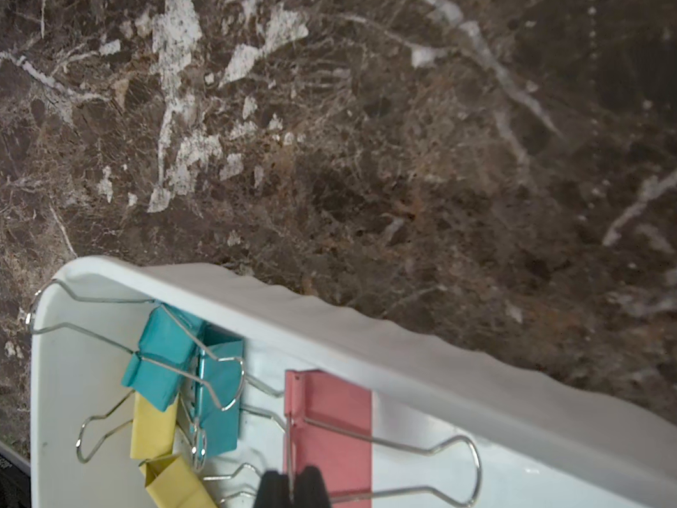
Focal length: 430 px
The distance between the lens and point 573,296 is 5.5 inches.
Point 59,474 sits 6.9 inches from the camera.
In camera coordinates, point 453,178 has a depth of 5.9 inches.
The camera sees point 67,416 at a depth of 6.9 inches.
